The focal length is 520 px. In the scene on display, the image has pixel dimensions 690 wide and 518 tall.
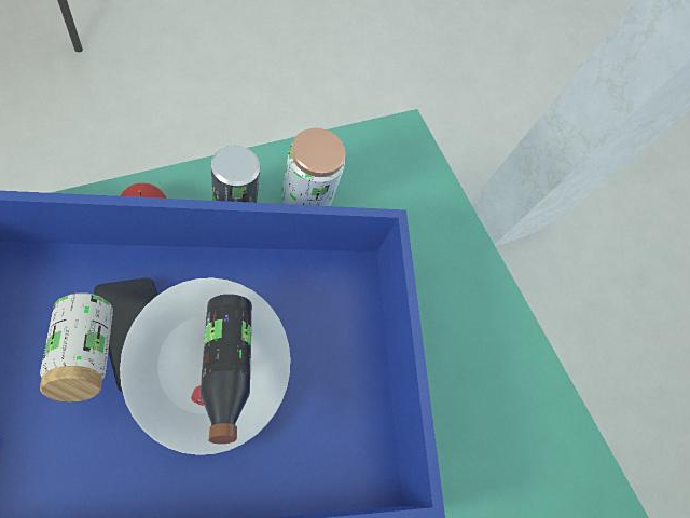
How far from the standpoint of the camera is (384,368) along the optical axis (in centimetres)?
76.4

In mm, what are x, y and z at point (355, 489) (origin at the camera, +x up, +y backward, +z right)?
(-306, -688, 14)

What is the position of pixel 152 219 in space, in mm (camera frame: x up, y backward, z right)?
(52, -698, -257)

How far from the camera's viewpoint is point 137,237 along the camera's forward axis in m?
0.743

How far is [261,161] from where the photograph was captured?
87.0 cm

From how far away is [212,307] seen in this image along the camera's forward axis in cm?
63.8

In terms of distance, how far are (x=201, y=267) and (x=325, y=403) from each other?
26.8 cm

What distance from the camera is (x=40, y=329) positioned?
2.270 feet

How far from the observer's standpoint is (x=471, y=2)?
2.440m

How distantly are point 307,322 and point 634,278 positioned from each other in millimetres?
1675

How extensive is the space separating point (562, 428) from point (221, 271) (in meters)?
0.569

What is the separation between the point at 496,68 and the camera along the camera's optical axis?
229.0 centimetres

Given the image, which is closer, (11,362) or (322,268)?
(11,362)

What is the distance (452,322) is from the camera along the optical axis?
820 millimetres

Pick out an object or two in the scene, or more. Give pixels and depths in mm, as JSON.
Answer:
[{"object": "jar", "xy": [77, 348], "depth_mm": 575}, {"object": "can", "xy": [235, 175], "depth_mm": 709}, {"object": "plate", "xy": [177, 364], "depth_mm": 645}]

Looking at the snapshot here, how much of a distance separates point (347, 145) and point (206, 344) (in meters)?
0.462

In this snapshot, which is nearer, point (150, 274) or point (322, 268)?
point (150, 274)
